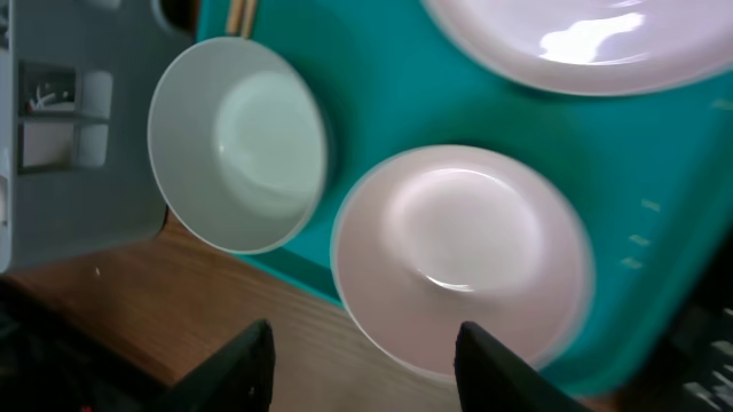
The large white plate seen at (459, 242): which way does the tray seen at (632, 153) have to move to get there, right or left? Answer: Left
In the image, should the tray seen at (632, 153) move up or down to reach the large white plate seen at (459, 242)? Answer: Down
